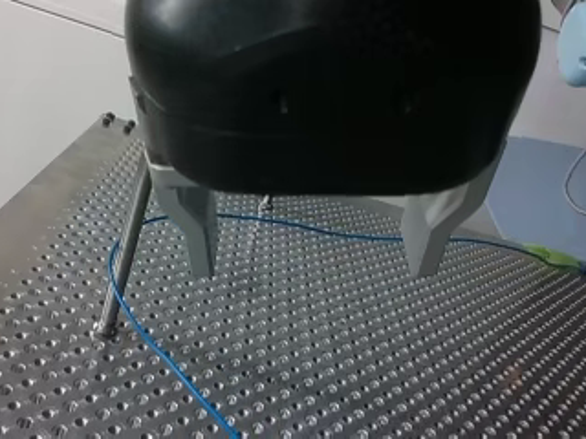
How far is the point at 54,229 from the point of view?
0.503 meters

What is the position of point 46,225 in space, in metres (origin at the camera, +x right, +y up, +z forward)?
(-0.226, -0.006, 0.503)

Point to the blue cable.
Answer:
(152, 342)

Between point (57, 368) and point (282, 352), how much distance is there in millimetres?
177

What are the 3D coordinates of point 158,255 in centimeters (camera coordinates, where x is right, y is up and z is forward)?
(-12.8, -3.4, 52.4)

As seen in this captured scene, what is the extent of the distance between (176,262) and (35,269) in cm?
12.6

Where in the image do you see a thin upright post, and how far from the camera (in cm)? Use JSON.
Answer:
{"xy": [125, 242], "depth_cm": 37.4}

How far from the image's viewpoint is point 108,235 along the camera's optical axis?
1.728ft

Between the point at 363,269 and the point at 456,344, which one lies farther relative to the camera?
the point at 363,269

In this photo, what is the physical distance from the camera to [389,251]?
28.42 inches

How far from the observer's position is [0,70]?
120.8 cm

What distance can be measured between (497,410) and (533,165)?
0.897m

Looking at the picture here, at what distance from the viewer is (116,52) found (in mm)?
1210

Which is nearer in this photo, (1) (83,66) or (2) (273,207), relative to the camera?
(2) (273,207)

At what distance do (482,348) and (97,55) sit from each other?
1009 millimetres

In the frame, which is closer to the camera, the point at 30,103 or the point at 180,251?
the point at 180,251

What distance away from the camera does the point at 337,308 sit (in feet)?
1.818

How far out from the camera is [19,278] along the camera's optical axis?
0.426m

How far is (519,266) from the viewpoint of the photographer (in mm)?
842
